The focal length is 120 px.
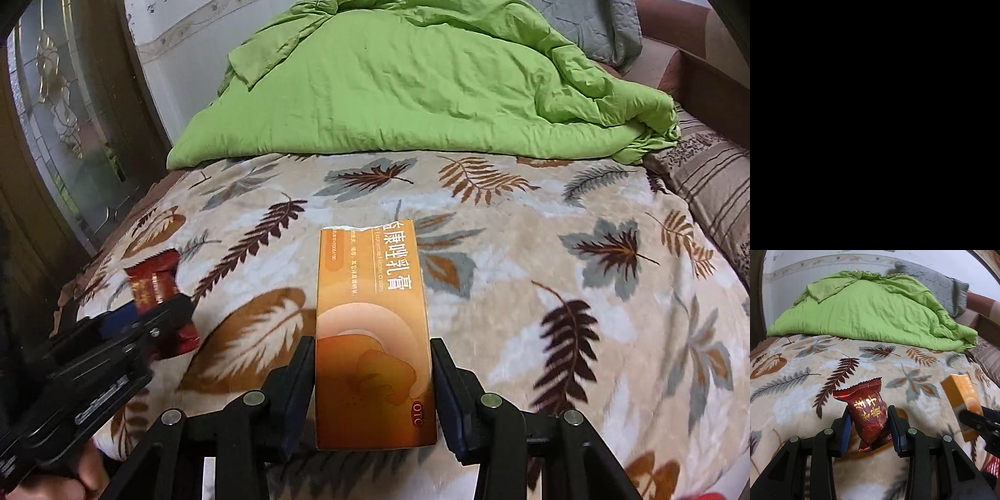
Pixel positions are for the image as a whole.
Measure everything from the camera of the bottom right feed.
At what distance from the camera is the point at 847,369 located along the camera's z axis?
1.100 ft

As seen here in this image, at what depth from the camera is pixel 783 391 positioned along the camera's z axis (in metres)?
0.228

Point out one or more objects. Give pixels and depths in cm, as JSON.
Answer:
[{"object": "leaf-print blanket", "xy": [794, 388], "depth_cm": 24.1}, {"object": "red wrapper", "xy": [868, 416], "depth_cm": 9.6}]

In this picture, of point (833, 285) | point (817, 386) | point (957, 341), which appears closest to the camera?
point (817, 386)

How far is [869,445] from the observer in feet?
0.316

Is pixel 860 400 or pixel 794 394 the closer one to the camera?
pixel 860 400

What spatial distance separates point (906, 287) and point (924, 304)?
0.162 metres

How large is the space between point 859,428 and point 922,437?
53 mm

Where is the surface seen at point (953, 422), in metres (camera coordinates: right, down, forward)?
(0.187, 0.110, 0.218)

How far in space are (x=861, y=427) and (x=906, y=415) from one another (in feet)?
0.534

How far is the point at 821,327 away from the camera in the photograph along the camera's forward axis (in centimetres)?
47.4

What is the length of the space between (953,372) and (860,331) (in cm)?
44.0

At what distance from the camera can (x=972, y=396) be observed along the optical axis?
13.2 centimetres

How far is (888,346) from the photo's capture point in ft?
1.655

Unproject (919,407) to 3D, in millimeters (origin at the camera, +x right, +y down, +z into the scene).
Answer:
(104, 75, 254)

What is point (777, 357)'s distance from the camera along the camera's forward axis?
0.315 metres

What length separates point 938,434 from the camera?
19.4 cm

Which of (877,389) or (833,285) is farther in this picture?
(833,285)
